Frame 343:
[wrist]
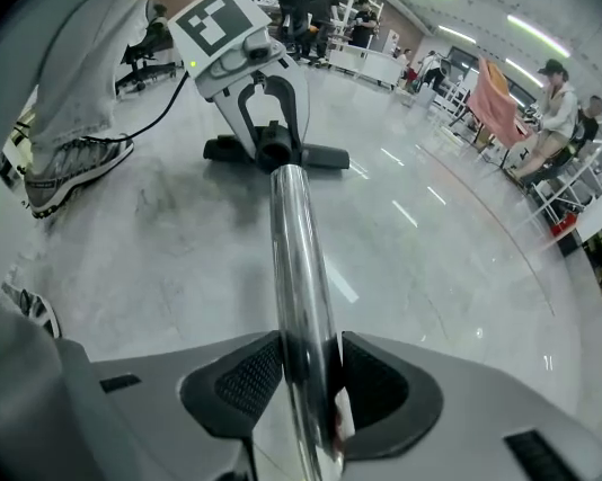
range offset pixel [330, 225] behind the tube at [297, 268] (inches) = 5.3
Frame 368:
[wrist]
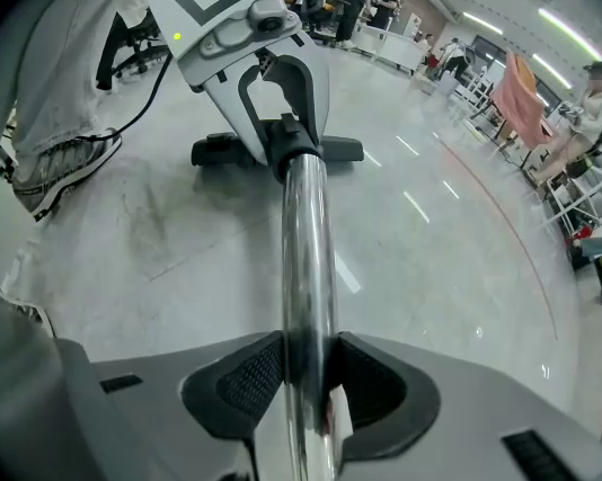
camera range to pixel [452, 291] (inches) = 7.8
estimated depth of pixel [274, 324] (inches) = 6.4
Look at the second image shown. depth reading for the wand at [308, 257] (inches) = 4.4
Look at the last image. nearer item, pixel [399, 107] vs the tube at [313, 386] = tube at [313, 386]
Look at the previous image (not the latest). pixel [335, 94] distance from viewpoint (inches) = 30.0
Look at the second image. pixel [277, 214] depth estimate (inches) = 8.8
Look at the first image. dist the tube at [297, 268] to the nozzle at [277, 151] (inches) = 6.1
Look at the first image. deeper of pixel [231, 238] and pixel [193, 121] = pixel [193, 121]
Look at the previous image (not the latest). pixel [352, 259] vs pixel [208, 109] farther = pixel [208, 109]
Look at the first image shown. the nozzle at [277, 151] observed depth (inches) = 7.7
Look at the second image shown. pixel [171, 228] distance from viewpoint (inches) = 7.8
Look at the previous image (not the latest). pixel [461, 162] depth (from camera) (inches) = 23.1
